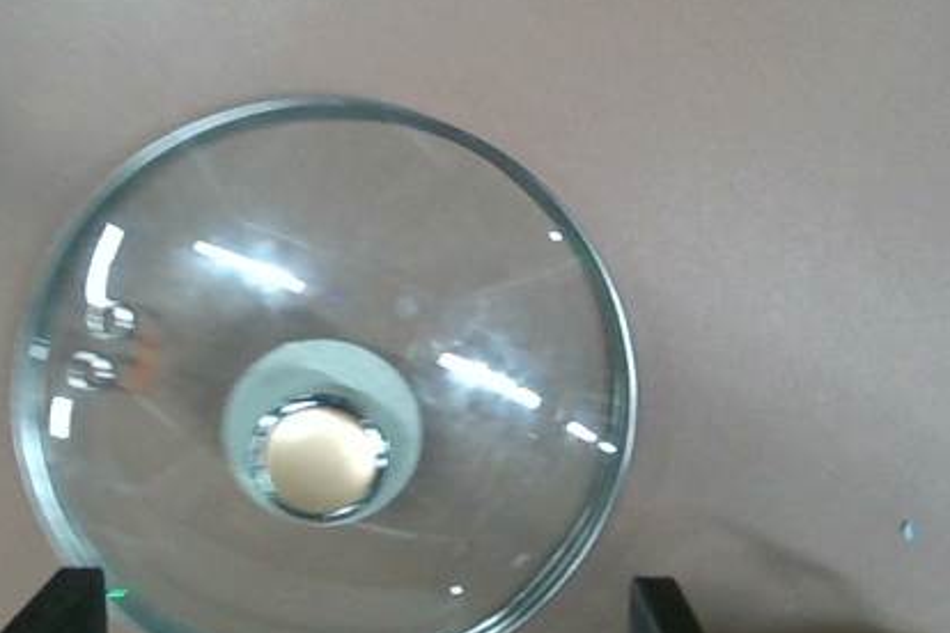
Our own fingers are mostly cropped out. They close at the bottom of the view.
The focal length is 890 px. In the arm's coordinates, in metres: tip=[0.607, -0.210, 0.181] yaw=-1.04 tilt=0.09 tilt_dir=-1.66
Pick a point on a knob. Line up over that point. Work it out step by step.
Knob: pixel (322, 452)
Spot straight below the gripper: (364, 421)
Gap right in the image ≈ -0.014 m
Gap up in the image ≈ -0.009 m
Image right, in the arm's axes = (cos(yaw), sin(yaw)) = (cos(-1.04), sin(-1.04)) = (0.506, -0.862)
Image up, in the arm's axes = (-sin(yaw), cos(yaw)) = (0.862, 0.506)
Move = gap right × image right + gap up × image up = -0.014 × (0.506, -0.862) + (-0.009) × (0.862, 0.506) = (-0.015, 0.008) m
Goal = tip + move = (0.607, -0.210) + (-0.015, 0.008) = (0.592, -0.202) m
Length of the move = √((-0.015)² + 0.008²) = 0.017 m
Lined up before moving (within 0.02 m)? 0.017 < 0.02, so yes
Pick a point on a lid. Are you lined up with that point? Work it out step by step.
Lid: pixel (441, 303)
Spot straight below the gripper: (364, 421)
Gap right in the image ≈ 0.031 m
Gap up in the image ≈ 0.028 m
Image right, in the arm's axes = (cos(yaw), sin(yaw)) = (cos(-1.04), sin(-1.04)) = (0.506, -0.862)
Image up, in the arm's axes = (-sin(yaw), cos(yaw)) = (0.862, 0.506)
Move = gap right × image right + gap up × image up = 0.031 × (0.506, -0.862) + 0.028 × (0.862, 0.506) = (0.040, -0.013) m
Goal = tip + move = (0.607, -0.210) + (0.040, -0.013) = (0.647, -0.223) m
Length of the move = √(0.040² + (-0.013)²) = 0.042 m
Lined up (within 0.02 m)? 0.042 ≥ 0.02, so no
